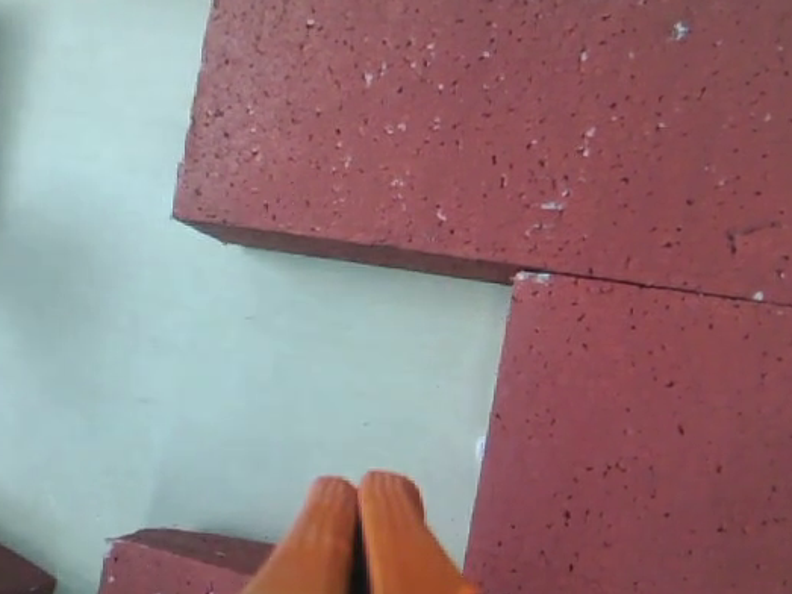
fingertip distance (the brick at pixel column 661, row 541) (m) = 0.14
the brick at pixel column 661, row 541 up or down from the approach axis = down
